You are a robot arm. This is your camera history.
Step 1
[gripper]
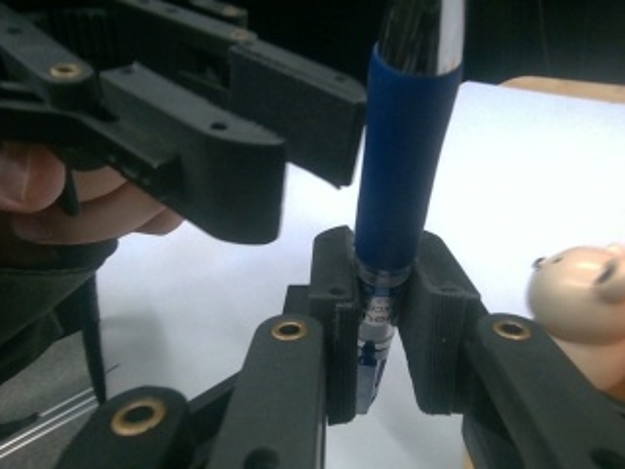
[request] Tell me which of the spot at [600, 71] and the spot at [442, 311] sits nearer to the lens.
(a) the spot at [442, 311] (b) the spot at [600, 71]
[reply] a
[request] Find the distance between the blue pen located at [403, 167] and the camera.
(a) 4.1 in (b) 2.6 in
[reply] b
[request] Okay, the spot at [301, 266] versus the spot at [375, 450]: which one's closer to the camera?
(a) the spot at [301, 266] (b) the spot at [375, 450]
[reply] b
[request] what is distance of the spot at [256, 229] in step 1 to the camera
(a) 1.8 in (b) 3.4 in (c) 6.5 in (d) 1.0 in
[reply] b
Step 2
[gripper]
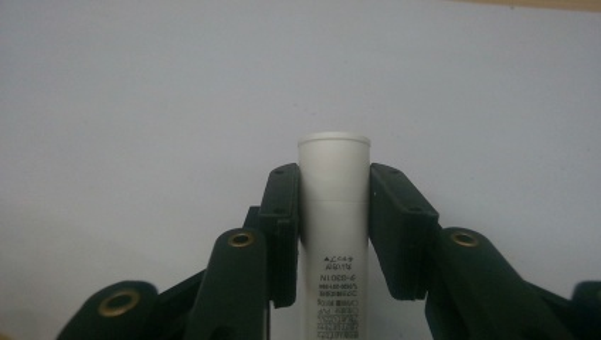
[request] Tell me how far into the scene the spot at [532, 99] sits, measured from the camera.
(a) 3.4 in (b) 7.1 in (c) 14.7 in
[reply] b
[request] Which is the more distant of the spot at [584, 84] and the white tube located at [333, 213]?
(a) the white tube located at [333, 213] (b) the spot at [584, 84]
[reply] b
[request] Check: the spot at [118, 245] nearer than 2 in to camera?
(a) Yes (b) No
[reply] b
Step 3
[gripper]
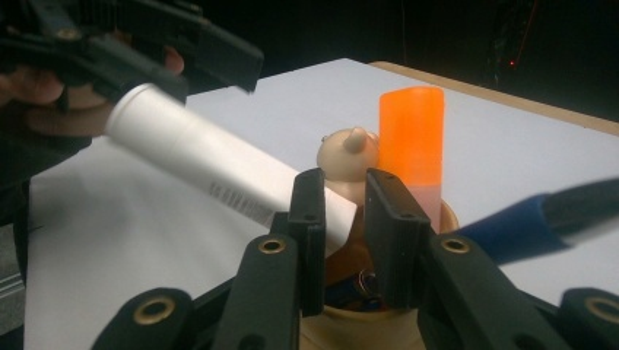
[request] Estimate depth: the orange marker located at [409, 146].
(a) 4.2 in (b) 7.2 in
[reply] a
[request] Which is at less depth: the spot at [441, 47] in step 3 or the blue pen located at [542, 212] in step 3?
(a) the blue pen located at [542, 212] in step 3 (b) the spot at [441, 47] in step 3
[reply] a
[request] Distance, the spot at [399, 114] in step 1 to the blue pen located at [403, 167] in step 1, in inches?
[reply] 0.4 in.
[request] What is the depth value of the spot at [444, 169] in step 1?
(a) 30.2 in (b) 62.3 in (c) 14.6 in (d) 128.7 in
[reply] c
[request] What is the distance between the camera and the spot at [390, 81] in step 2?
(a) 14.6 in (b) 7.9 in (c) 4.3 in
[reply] b
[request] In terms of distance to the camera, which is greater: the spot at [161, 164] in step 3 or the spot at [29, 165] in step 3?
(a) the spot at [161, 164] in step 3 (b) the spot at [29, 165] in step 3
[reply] b
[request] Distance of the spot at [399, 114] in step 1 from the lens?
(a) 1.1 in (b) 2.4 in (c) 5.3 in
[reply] b
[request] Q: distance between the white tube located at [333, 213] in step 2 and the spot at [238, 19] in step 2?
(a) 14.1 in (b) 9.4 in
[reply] b
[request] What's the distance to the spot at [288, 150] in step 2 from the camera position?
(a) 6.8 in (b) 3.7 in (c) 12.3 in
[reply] a
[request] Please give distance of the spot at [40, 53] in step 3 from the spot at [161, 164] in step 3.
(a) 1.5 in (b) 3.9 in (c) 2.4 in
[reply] c
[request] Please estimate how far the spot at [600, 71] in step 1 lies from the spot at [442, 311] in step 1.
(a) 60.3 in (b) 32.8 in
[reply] a
